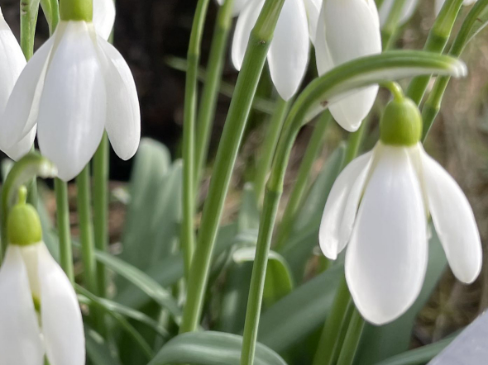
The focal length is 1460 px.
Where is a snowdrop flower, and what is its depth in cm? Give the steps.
Position in the image: (395, 219)
Endpoints: (387, 320), (404, 97)
Size in the image = √((404 - 387)² + (320 - 97)²) = 224 px
Physical size ≈ 3.0 cm
Depth = focal length · physical size / size in the image = 1460 · 3.0 / 224 = 19.6 cm
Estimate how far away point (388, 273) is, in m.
0.195
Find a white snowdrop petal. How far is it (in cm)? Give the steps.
Position in the image: (388, 239)
Endpoints: (380, 323), (397, 147)
Size in the image = √((397 - 380)² + (323 - 147)²) = 177 px
Physical size ≈ 2.4 cm
Depth = focal length · physical size / size in the image = 1460 · 2.4 / 177 = 19.8 cm
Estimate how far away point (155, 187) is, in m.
0.344
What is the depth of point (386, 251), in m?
0.195
